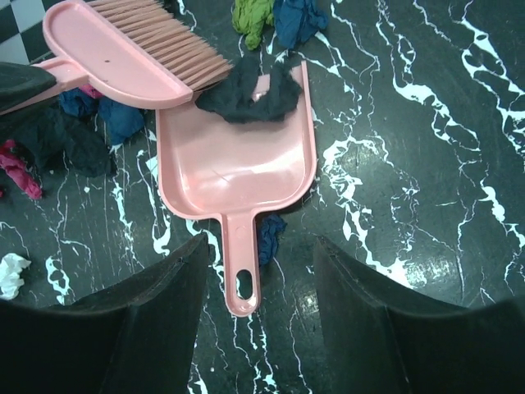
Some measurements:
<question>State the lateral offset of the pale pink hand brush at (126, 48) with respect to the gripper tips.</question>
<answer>Approximately 10.3 cm left.</answer>
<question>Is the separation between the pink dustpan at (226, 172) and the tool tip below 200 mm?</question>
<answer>yes</answer>
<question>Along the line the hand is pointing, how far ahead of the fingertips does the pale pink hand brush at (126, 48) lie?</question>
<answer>Approximately 16.4 cm.</answer>
